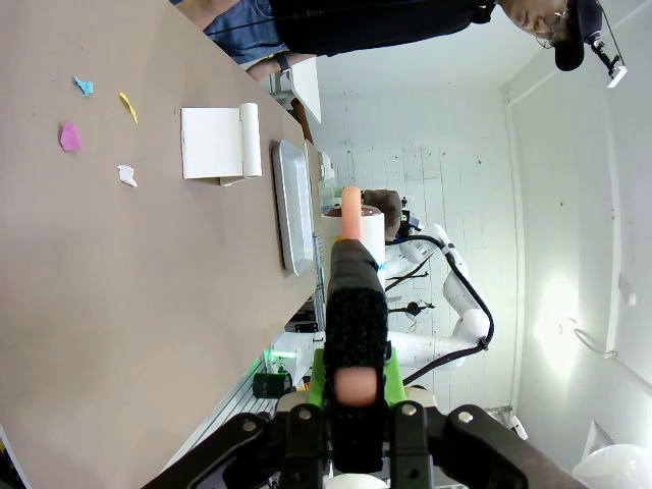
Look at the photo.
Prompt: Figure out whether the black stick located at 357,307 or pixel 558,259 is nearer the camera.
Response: I'd say the black stick located at 357,307.

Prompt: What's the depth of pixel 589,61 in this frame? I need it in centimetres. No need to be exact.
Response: 179 centimetres, roughly.

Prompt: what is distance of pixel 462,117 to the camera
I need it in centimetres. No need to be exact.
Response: Somewhere near 361 centimetres.

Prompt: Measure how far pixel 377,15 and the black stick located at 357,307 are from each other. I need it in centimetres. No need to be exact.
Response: Just about 78 centimetres.

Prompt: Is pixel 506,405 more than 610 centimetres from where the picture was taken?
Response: No

